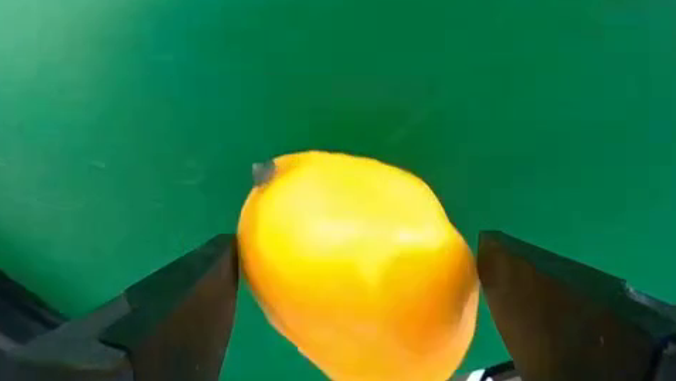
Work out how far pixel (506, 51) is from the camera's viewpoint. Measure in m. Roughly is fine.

0.11 m.

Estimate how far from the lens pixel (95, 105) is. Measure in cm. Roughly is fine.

11 cm.

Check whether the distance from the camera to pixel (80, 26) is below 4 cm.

No.

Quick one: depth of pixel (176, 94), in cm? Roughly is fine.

11 cm.

